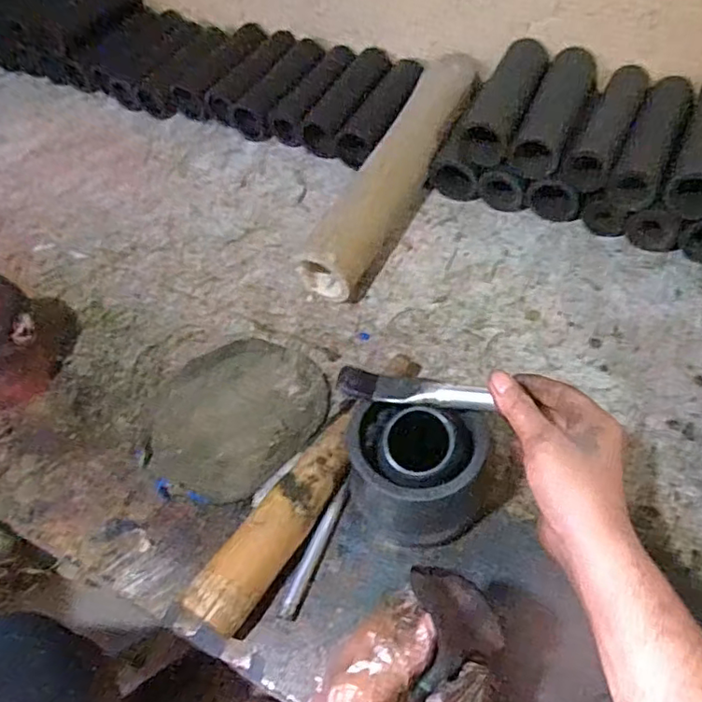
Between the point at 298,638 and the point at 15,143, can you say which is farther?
the point at 15,143

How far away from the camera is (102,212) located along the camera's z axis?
2.567 feet

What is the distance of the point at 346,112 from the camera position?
31.11 inches

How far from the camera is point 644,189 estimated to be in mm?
599

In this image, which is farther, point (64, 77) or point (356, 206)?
point (64, 77)

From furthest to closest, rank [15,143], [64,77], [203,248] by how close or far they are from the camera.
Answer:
[64,77] → [15,143] → [203,248]

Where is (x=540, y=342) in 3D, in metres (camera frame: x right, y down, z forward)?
(0.197, -0.009, 0.589)

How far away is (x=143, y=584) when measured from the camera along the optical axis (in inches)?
18.90

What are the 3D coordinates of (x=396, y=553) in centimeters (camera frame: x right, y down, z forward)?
(3.8, 17.0, 47.5)

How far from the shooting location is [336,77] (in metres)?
0.826

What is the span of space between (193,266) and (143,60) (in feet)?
1.339

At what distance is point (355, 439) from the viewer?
1.410ft

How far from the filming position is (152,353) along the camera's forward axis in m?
0.627

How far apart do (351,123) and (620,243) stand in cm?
37.5

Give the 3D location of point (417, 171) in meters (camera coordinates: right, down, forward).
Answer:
(0.079, -0.210, 0.689)

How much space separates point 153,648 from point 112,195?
26.26 inches

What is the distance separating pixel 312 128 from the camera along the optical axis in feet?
2.610

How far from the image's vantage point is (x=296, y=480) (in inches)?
18.60

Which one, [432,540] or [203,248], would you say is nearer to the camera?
[432,540]

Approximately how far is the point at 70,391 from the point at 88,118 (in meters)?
0.507

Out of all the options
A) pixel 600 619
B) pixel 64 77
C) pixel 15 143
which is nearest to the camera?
pixel 600 619

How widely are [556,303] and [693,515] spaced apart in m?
0.251

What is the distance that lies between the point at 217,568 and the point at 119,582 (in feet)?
0.379
